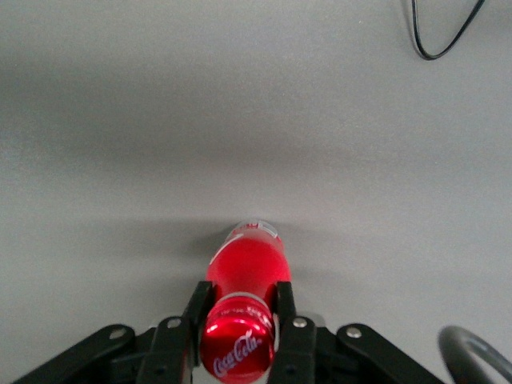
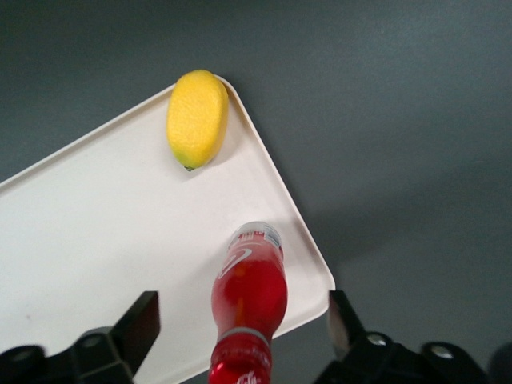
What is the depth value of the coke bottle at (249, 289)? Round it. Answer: 17 cm
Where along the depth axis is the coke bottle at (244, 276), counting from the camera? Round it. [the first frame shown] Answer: 14 cm
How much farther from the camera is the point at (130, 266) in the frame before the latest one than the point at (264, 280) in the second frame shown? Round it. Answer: 11 cm
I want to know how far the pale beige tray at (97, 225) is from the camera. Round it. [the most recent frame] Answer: 30 cm
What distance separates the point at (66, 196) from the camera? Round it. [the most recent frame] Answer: 30 cm
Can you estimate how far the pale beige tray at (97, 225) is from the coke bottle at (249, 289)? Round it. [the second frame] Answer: 21 cm
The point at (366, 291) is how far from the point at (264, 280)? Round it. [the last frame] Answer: 18 cm
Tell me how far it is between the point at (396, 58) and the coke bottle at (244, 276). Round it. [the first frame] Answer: 26 cm
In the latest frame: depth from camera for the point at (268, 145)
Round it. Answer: 29 cm
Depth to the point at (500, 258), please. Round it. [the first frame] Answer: 29 cm
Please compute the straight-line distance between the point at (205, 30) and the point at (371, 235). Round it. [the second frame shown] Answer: 25 cm
